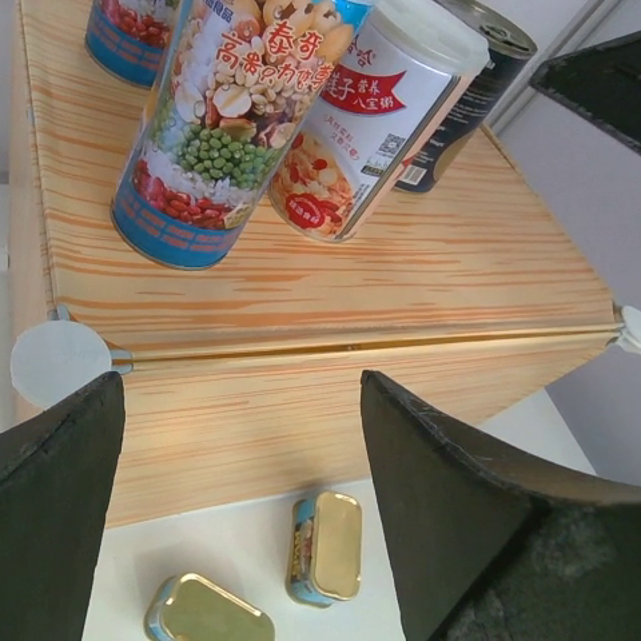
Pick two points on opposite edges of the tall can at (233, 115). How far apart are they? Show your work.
Actual size ~ 5.4 cm
Edges: (163, 75), (288, 147)
Apparent size = sqrt((288 - 163)**2 + (147 - 75)**2) = 144 px
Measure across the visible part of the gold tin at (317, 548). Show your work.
Actual size ~ 6.8 cm
Edges: (291, 547), (361, 551)
Apparent size = sqrt((361 - 291)**2 + (551 - 547)**2) = 70 px
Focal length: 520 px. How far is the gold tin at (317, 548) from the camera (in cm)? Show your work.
Depth = focal length * actual size / apparent size = 520 * 6.8 / 70 = 50.5 cm
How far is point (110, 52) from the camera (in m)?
0.310
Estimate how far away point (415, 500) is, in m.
0.103
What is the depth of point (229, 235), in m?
0.240
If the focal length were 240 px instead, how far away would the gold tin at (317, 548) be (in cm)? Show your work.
Depth = focal length * actual size / apparent size = 240 * 6.8 / 70 = 23.3 cm
